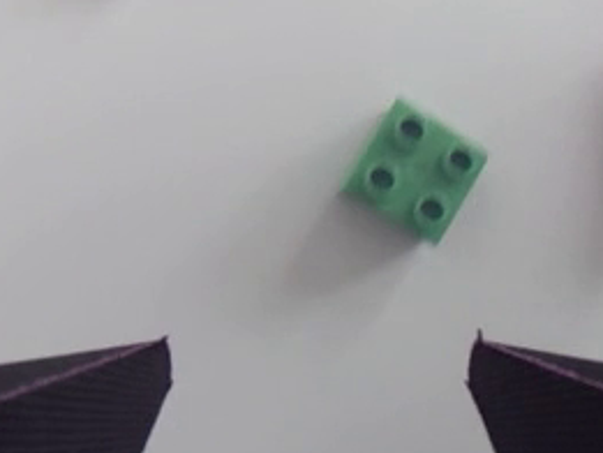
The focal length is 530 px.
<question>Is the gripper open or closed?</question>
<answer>The gripper is open.</answer>
<question>What does the small green brick at (419, 169) measure across? Roughly is fine. Spell it out.</question>
<answer>three centimetres</answer>
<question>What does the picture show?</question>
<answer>A green toy brick with four studs sits on a plain white surface, with two dark gripper fingers at the bottom corners.</answer>
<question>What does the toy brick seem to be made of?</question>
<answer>It seems to be made of plastic.</answer>
